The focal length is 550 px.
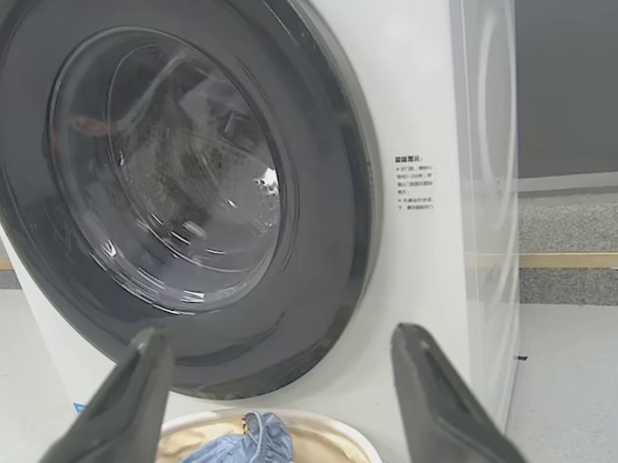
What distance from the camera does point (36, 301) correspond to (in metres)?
0.74

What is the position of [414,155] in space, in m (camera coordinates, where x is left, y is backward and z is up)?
(-0.086, -0.463, 0.062)

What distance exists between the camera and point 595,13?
1.19 metres

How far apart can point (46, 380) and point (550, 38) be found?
4.513ft

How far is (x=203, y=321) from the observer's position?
59.9 centimetres

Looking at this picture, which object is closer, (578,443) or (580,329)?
(578,443)

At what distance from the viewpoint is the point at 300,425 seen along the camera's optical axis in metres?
0.61

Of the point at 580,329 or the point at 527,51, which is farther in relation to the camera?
the point at 527,51

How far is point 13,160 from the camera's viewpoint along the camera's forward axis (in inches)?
24.61

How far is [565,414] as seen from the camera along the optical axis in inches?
32.90

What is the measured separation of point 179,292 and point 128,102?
0.727 feet

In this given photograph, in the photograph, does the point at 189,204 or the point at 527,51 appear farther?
the point at 527,51

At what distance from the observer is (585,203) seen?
1243 mm

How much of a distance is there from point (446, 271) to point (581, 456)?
463 millimetres

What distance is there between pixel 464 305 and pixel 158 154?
0.35 metres

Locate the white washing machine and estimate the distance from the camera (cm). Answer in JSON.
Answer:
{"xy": [398, 10], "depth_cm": 42.6}

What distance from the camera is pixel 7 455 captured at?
977 mm

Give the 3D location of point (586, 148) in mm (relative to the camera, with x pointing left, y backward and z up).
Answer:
(-637, -1301, 191)
